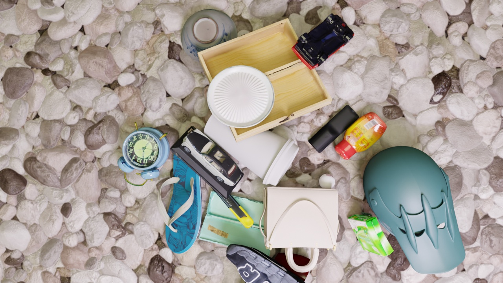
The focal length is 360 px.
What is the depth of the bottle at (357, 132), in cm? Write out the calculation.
Opposite edges: (339, 155), (380, 118)
Real size across the line of sight ≈ 14.0 cm
Size in the image = √((380 - 339)² + (155 - 118)²) = 55 px
Distance from the camera = focal length × real size / size in the image = 360 × 14.0 / 55 = 91.6 cm
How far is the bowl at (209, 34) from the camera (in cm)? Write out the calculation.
Opposite edges: (182, 48), (233, 20)
Real size across the line of sight ≈ 14.9 cm
Size in the image = √((233 - 182)² + (48 - 20)²) = 58 px
Distance from the camera = focal length × real size / size in the image = 360 × 14.9 / 58 = 92.5 cm
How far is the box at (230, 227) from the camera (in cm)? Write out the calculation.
Opposite edges: (198, 235), (269, 251)
Real size across the line of sight ≈ 18.8 cm
Size in the image = √((269 - 198)² + (251 - 235)²) = 73 px
Distance from the camera = focal length × real size / size in the image = 360 × 18.8 / 73 = 92.7 cm
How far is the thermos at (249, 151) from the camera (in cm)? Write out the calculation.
Opposite edges: (205, 125), (289, 168)
Real size across the line of sight ≈ 23.7 cm
Size in the image = √((289 - 205)² + (168 - 125)²) = 94 px
Distance from the camera = focal length × real size / size in the image = 360 × 23.7 / 94 = 90.8 cm
